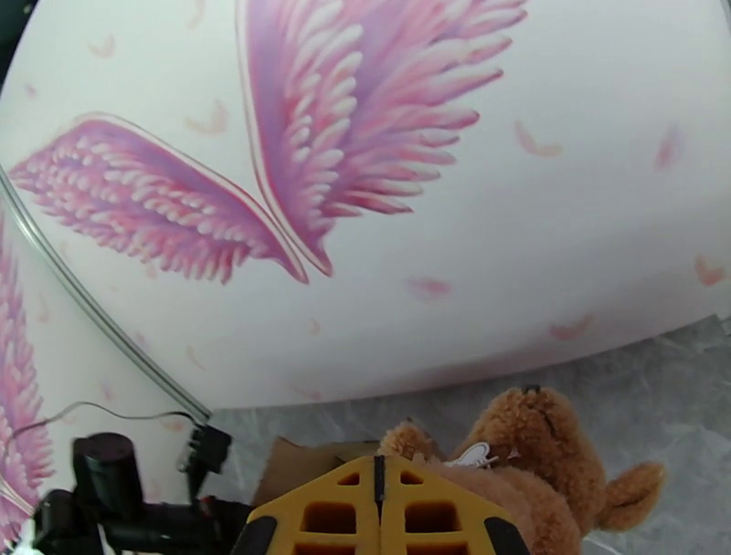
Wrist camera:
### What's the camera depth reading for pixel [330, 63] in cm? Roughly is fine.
33

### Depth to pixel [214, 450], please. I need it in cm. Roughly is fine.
34

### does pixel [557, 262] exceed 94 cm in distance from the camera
No

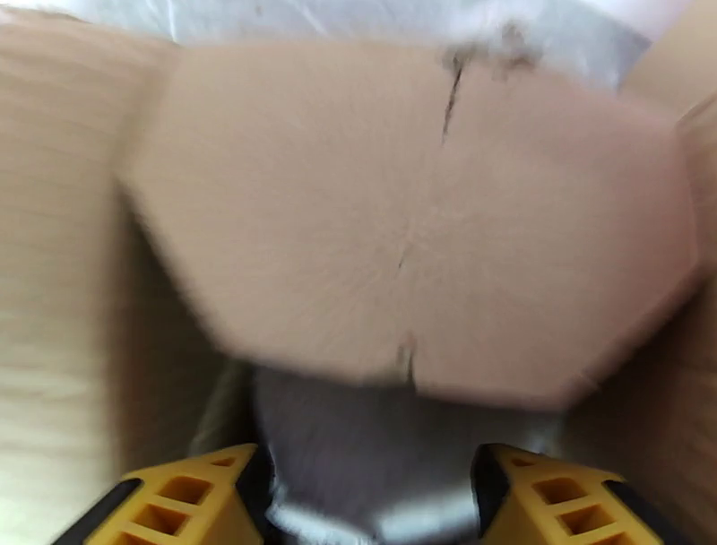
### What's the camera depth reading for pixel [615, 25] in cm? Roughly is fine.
24

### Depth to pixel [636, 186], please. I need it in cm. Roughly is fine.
6

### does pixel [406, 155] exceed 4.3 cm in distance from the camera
Yes

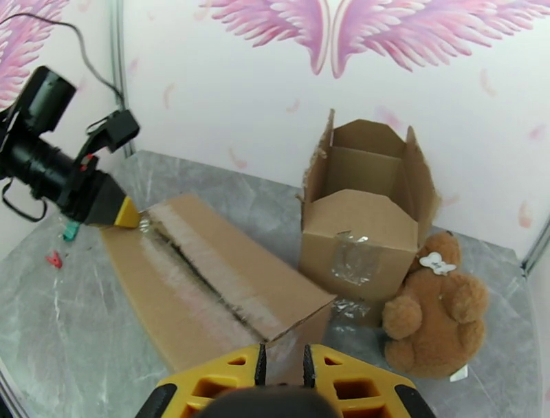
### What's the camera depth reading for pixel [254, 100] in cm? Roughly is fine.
60

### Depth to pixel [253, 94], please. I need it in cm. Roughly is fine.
59

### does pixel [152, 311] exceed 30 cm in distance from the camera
No

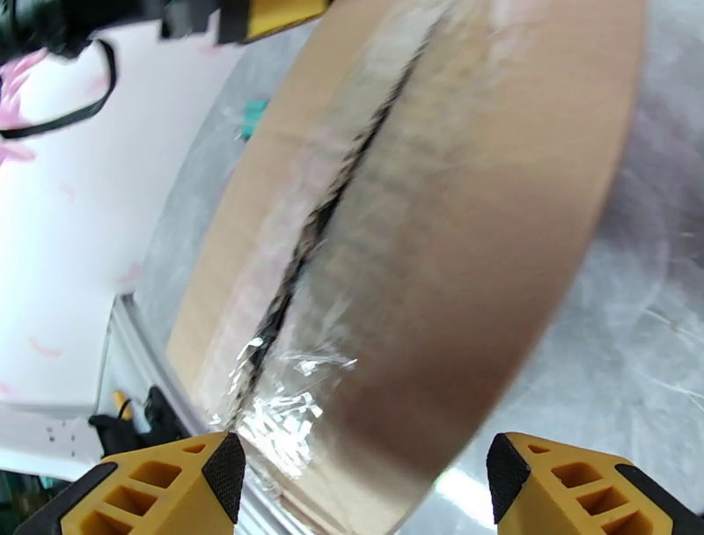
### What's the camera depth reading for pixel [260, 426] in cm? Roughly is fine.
12

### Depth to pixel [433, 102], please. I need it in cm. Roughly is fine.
10

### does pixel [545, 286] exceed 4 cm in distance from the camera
Yes

